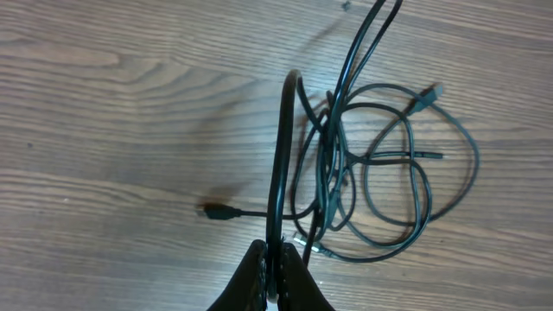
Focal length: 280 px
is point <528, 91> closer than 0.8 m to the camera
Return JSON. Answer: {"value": true}
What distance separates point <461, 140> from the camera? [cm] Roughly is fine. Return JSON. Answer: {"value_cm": 31}
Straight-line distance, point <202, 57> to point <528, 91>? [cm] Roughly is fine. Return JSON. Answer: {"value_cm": 36}
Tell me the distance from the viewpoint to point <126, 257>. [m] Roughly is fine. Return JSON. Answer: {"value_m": 0.28}
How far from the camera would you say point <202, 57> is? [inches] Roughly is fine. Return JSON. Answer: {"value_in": 11}
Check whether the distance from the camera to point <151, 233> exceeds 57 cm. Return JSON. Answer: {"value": false}
